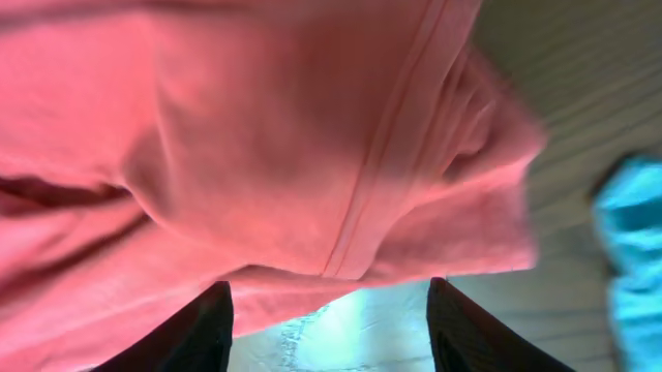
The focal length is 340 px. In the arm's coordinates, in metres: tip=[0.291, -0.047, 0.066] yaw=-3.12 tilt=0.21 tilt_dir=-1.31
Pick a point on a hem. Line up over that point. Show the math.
Hem: pixel (364, 214)
Spot straight below the gripper: (335, 226)
Gap right in the picture ≈ 0.013 m
Gap up in the picture ≈ 0.007 m
Picture right, in the arm's axes = (cos(yaw), sin(yaw)) = (cos(-3.12), sin(-3.12)) = (-1.000, -0.022)
Picture up, in the arm's axes = (-sin(yaw), cos(yaw)) = (0.022, -1.000)
Move = gap right × picture right + gap up × picture up = 0.013 × (-1.000, -0.022) + 0.007 × (0.022, -1.000) = (-0.013, -0.007) m
Goal = tip + move = (0.291, -0.047) + (-0.013, -0.007) = (0.278, -0.054) m
Length of the move = √((-0.013)² + (-0.007)²) = 0.015 m
Lined up to begin with (within 0.02 m)? 0.015 < 0.02, so yes
